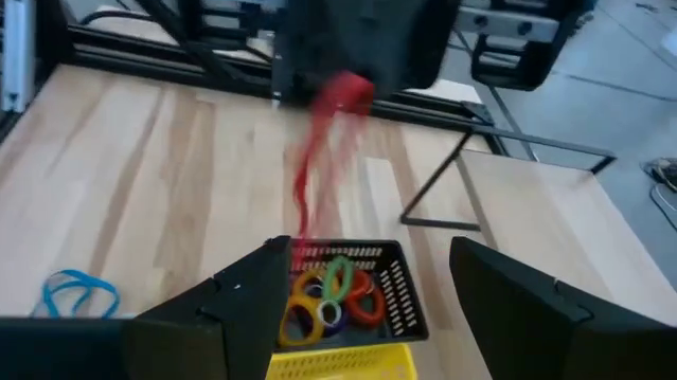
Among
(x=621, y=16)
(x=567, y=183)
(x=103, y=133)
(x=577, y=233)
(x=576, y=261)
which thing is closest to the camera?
(x=576, y=261)

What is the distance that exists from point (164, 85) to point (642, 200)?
10.195 ft

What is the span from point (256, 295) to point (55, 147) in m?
0.47

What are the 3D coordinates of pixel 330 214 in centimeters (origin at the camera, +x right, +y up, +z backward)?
(-1.1, -3.3, -46.3)

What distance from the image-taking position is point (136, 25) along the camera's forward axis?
574 mm

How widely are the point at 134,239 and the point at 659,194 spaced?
341.3cm

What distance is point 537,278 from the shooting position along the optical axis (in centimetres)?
7.4

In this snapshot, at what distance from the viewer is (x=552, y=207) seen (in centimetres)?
36.7

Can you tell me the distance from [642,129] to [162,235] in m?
4.16

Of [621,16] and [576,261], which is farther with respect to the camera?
[621,16]

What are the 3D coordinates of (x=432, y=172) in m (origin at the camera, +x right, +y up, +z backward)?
(0.159, 0.030, -0.580)

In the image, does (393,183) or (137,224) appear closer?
(137,224)

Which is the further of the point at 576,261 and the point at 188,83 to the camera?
the point at 188,83

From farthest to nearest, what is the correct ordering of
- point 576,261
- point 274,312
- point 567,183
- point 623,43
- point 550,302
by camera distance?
point 623,43 → point 567,183 → point 576,261 → point 274,312 → point 550,302

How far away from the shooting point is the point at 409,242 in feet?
1.54

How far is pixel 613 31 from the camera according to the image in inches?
182.27

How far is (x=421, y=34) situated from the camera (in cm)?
14.8

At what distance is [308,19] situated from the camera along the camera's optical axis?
0.14 m

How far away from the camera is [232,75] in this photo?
1.800 feet

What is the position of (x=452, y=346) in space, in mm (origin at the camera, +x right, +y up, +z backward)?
(132, -181, -393)

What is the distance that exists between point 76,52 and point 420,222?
0.55 m

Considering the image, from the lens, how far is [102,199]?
15.09 inches

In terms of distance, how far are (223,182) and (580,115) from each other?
11.506 ft
